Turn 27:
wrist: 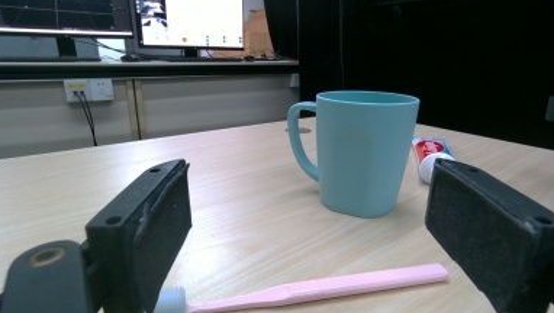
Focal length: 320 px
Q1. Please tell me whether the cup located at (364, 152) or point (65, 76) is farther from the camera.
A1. Point (65, 76).

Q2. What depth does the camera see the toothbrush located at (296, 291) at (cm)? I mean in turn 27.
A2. Approximately 18 cm.

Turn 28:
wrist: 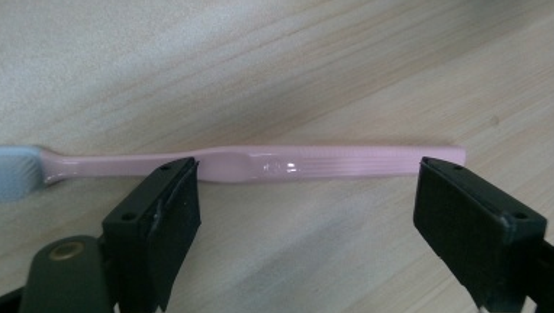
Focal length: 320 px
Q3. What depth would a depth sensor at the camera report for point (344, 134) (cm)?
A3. Approximately 12 cm.

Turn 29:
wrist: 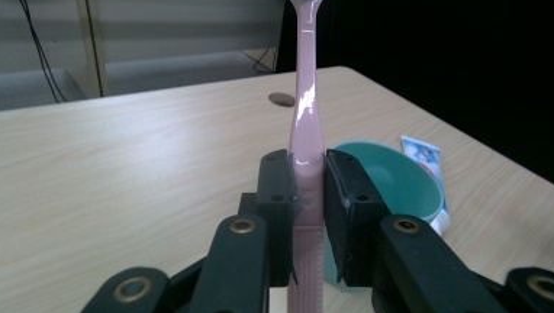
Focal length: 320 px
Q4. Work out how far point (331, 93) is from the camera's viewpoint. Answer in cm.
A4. Approximately 57 cm.

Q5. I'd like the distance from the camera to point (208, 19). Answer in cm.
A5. Approximately 146 cm.

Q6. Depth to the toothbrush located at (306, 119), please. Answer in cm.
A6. Approximately 11 cm.

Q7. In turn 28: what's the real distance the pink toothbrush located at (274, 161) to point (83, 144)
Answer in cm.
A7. Approximately 6 cm.

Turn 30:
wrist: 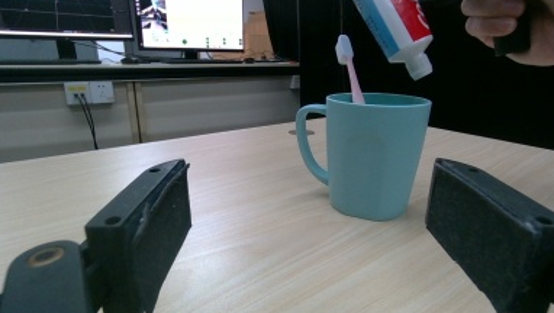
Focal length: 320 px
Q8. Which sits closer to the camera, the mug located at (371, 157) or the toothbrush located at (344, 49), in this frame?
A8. The mug.

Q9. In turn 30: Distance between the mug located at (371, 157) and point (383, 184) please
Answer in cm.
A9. Approximately 3 cm.

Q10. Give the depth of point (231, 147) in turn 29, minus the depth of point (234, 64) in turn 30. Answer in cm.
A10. -90 cm.

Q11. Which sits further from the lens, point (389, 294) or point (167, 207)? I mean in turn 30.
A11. Point (389, 294).

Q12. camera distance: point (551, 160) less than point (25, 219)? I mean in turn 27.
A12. No.

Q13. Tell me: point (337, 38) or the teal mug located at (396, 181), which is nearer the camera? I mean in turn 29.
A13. The teal mug located at (396, 181).

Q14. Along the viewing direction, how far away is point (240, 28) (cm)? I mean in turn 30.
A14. Approximately 181 cm.

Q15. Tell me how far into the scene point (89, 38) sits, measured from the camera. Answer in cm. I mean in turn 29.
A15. Approximately 121 cm.

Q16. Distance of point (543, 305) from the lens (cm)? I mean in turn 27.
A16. Approximately 7 cm.

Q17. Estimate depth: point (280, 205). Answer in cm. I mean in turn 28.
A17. Approximately 12 cm.

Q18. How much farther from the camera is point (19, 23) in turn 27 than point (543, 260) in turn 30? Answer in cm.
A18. 129 cm.

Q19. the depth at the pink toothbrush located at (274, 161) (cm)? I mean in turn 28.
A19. Approximately 12 cm.

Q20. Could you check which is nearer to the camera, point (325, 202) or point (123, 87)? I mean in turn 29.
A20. Point (325, 202).

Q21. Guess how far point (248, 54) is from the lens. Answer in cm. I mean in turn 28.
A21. Approximately 11 cm.

